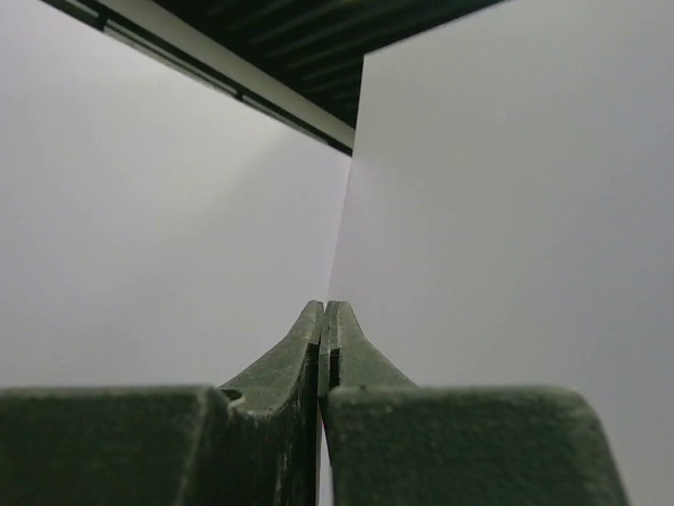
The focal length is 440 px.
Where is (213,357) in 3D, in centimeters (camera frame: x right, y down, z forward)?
(-23.2, 19.7, 83.6)

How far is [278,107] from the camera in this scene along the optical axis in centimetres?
420.2

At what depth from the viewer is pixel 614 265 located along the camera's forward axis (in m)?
0.556

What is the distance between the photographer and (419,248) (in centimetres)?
79.3

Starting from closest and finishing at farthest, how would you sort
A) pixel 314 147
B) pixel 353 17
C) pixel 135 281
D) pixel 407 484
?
1. pixel 407 484
2. pixel 135 281
3. pixel 314 147
4. pixel 353 17

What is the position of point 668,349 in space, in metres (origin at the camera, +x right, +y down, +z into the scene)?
(0.396, 0.115, 0.511)

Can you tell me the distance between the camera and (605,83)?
57.6 centimetres

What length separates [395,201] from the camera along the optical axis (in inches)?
33.22

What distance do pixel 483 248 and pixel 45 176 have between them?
0.625m

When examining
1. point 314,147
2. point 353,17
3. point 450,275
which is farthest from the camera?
point 353,17

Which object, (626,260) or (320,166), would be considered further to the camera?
(320,166)

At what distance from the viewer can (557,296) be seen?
1.993ft

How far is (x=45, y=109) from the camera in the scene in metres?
0.538

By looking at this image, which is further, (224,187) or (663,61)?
(224,187)

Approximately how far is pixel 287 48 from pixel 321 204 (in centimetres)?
328.1

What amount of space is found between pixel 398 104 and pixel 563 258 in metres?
0.432

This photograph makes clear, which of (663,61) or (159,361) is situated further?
(159,361)

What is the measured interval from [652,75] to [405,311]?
0.504 metres

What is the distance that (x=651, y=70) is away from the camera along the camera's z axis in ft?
1.763

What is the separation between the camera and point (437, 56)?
31.06 inches

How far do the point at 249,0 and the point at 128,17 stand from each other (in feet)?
3.000

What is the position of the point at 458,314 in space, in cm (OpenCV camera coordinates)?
(20.1, 10.2, 72.7)

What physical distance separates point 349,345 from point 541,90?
0.670 m
